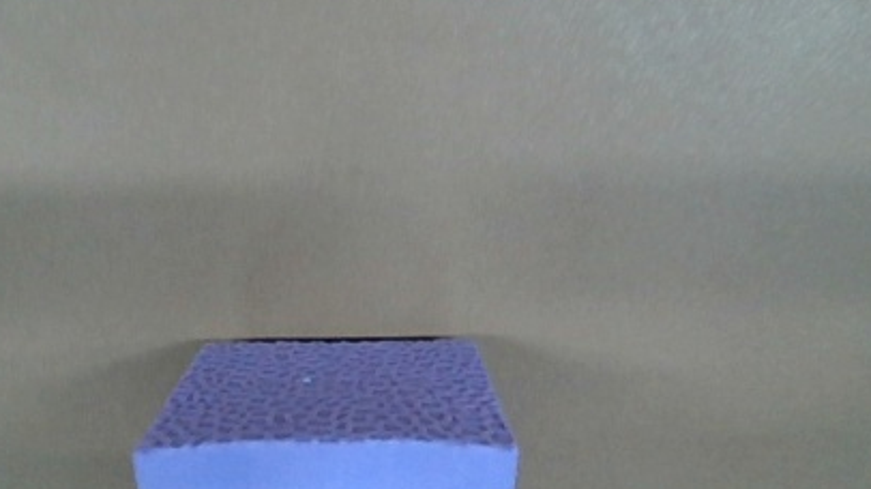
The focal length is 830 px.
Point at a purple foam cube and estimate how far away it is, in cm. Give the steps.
Pixel: (286, 442)
Opposite edges: (140, 445), (513, 441)
Apparent size = √((513 − 140)² + (445 − 441)²) = 373 px
Physical size ≈ 5.5 cm
Depth = focal length × physical size ÷ apparent size = 830 × 5.5 ÷ 373 = 12.2 cm
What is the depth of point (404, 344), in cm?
17.0
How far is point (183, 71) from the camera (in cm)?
18.6
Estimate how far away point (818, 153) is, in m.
0.20
